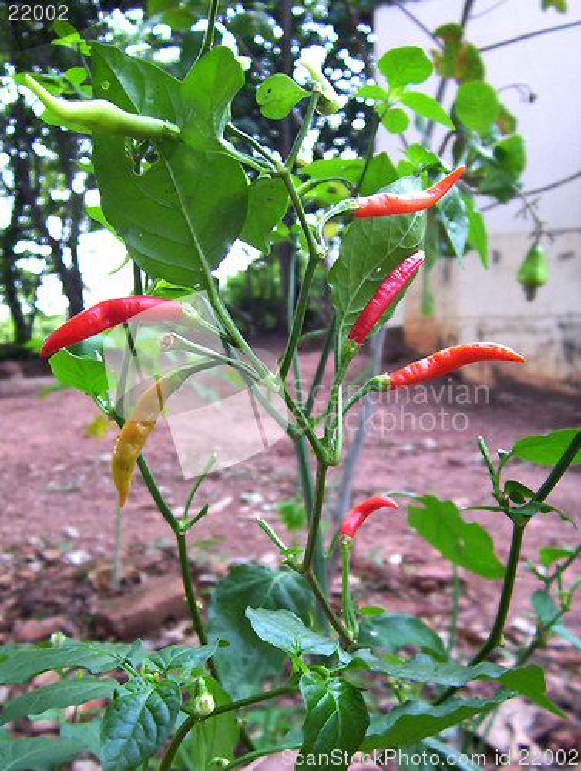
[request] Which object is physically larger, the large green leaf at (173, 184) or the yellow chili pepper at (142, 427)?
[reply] The large green leaf
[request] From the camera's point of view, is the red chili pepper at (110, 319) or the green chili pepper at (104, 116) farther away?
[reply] The red chili pepper
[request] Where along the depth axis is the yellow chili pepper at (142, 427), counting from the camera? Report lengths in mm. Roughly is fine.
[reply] Approximately 231 millimeters
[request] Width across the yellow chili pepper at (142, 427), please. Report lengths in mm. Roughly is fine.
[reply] Approximately 8 millimeters
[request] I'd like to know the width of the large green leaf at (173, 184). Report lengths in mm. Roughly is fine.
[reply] Approximately 42 millimeters
